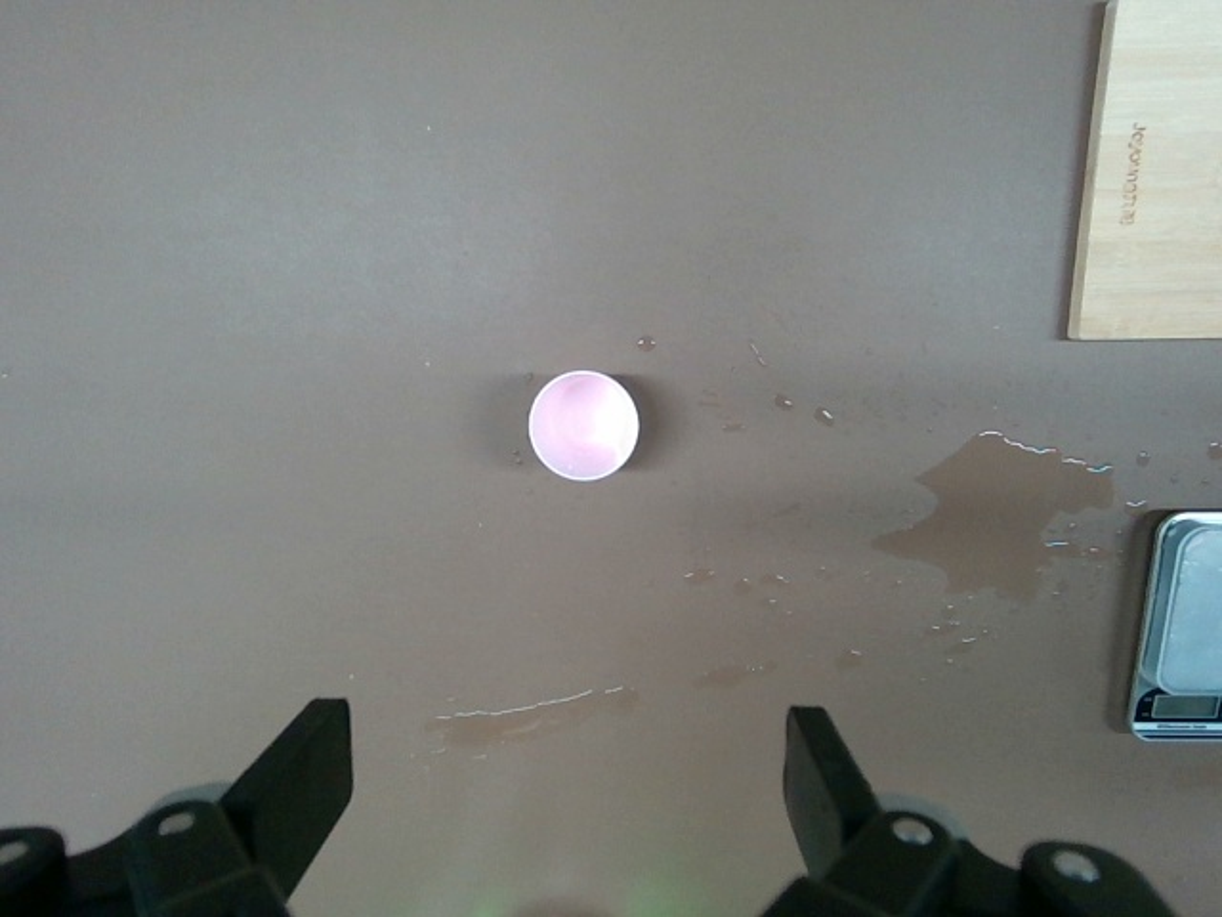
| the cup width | 3.1 inches |
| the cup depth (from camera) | 21.3 inches |
